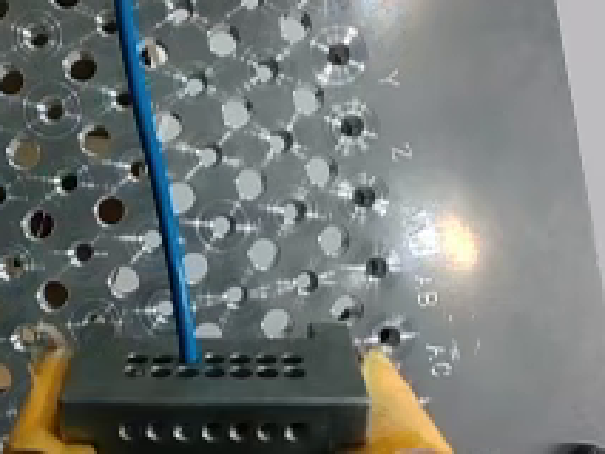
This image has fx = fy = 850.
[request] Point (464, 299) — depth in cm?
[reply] approximately 24.7 cm
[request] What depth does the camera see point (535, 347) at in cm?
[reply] approximately 25.1 cm
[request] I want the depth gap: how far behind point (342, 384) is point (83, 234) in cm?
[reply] approximately 11.4 cm
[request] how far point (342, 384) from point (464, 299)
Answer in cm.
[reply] approximately 13.7 cm
